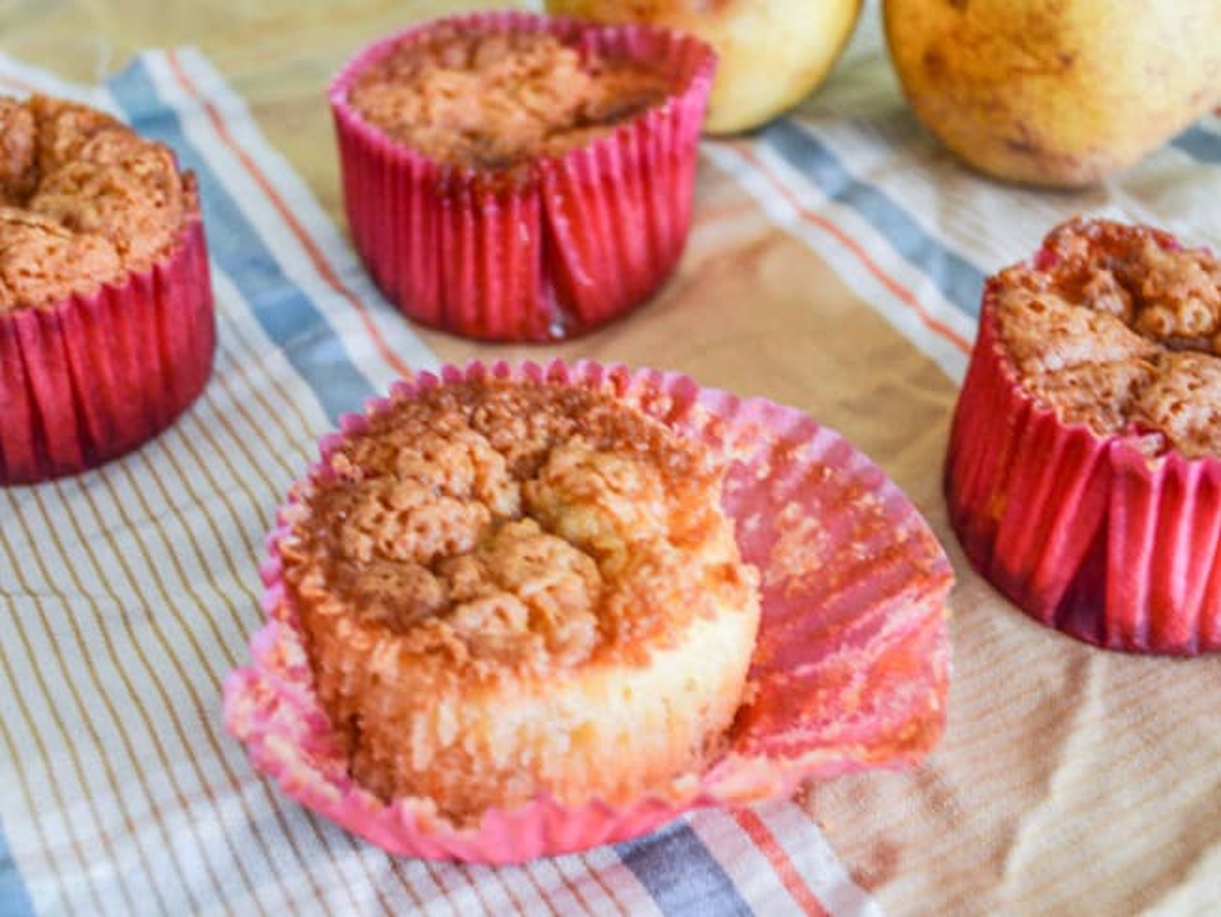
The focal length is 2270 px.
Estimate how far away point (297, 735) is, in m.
0.31
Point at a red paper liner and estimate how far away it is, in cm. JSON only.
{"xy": [801, 662], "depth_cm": 33.9}
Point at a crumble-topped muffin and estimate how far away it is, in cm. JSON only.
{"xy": [521, 598], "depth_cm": 31.3}
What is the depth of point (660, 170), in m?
0.42
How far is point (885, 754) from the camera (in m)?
0.32
